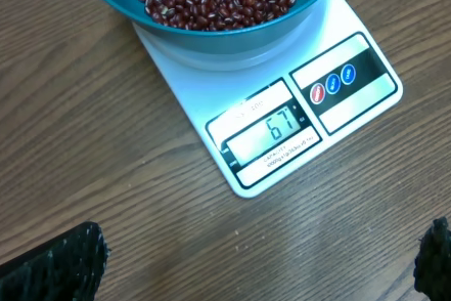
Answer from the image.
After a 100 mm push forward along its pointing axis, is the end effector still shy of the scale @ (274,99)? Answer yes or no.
yes
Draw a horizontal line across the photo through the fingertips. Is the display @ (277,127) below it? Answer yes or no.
no
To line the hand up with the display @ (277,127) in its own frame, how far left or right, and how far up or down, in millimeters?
7 to the right, 36 down
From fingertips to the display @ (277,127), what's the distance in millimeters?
149
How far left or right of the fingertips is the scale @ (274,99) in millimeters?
5 to the right
